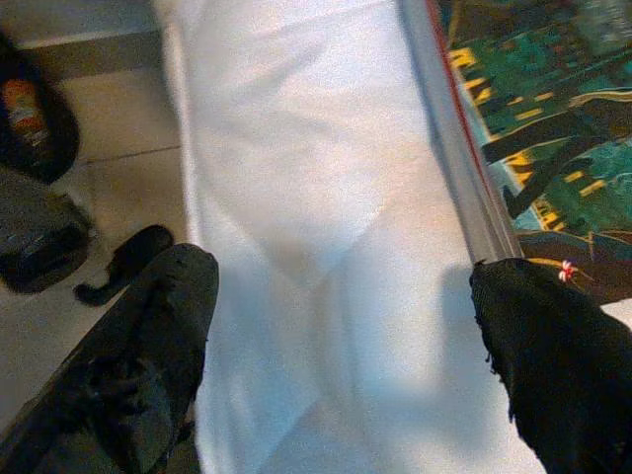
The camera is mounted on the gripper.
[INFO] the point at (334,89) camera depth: 14.1 cm
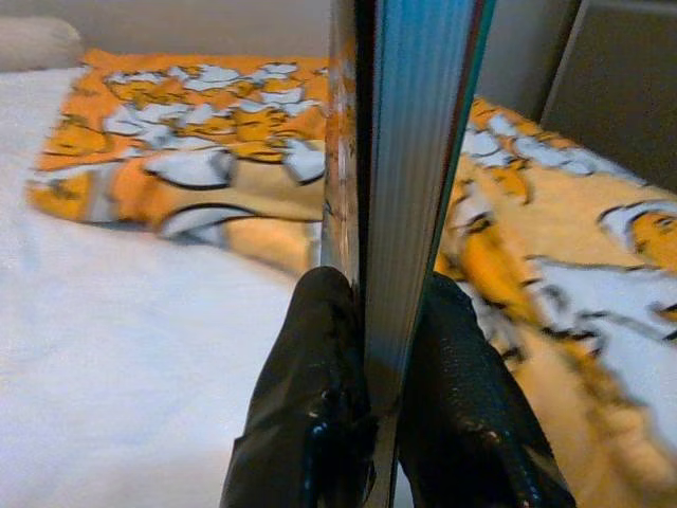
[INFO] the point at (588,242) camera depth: 46.6 cm
